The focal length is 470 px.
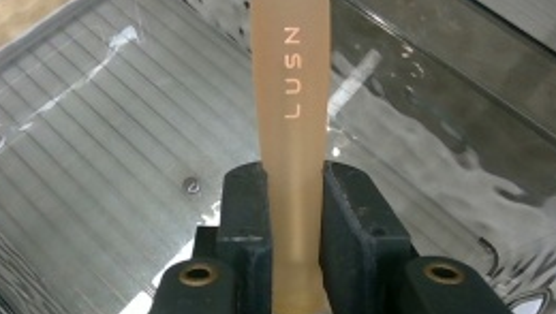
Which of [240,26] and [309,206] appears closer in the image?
[309,206]

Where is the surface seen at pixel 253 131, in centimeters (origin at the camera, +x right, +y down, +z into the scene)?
(-1.3, -1.3, 23.2)

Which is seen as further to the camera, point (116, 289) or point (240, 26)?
point (240, 26)

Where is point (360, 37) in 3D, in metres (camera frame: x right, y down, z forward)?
(0.032, -0.046, 0.184)

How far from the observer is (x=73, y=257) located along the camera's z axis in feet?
0.64

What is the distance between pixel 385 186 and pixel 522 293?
76mm

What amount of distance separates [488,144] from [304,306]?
118 mm

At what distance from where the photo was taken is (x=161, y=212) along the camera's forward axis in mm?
209

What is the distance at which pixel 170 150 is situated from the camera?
223 mm

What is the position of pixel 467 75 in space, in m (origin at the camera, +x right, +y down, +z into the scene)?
(0.064, -0.028, 0.163)

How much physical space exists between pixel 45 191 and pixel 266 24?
0.17 metres

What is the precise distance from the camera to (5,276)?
14.4 cm

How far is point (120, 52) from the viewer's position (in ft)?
0.80

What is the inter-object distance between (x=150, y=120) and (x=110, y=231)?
0.06 m

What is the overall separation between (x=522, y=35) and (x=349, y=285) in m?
0.14

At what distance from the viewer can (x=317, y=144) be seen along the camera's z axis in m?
0.09

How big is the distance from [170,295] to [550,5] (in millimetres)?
308

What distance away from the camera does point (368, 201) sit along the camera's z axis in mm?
83

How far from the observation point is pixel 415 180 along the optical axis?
8.81 inches

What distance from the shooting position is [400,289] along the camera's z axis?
69 mm

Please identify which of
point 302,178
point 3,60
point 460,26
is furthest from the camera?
point 3,60

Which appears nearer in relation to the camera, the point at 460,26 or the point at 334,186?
the point at 334,186

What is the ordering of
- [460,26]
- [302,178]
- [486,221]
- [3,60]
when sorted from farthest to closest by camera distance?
1. [3,60]
2. [486,221]
3. [460,26]
4. [302,178]
